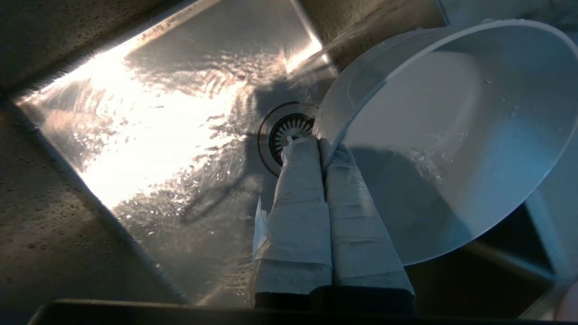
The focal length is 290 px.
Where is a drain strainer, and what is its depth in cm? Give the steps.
Pixel: (287, 122)
Endpoints: (261, 159), (302, 107)
Span in pixels = √((302 - 261)² + (159 - 107)²) = 66 px
Physical span ≈ 10.0 cm
Depth = focal length · physical span / span in pixels = 290 · 10.0 / 66 = 43.9 cm
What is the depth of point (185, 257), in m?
0.420
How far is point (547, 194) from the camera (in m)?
0.280
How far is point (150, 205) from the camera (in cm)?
39.8
